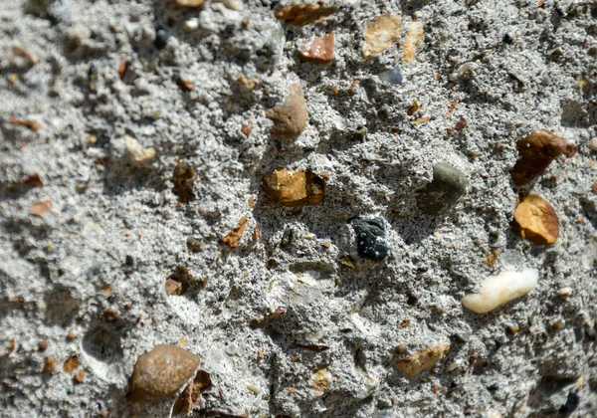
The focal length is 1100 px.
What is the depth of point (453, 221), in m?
0.293
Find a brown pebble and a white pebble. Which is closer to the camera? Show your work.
Brown pebble: at (160, 373), depth ≈ 25.7 cm
White pebble: at (500, 290), depth ≈ 29.7 cm
Depths: 25.7 < 29.7
Closer to the camera: brown pebble
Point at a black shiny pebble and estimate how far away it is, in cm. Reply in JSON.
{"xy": [370, 238], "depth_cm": 28.3}
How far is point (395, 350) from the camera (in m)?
0.290
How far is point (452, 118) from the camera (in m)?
0.289
